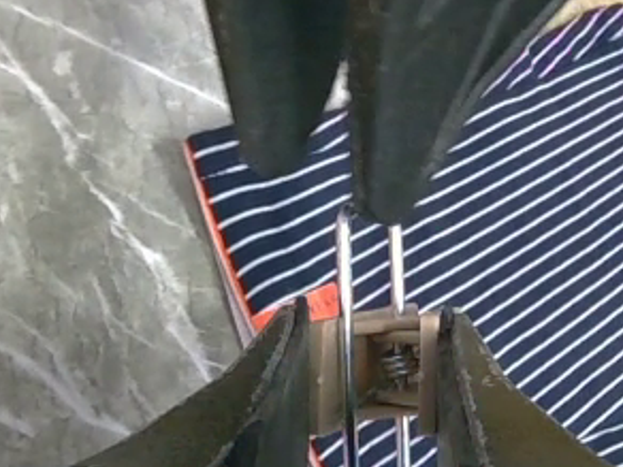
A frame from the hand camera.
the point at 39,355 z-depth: 23cm
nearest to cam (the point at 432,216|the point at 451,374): The point at 451,374
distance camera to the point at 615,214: 32cm
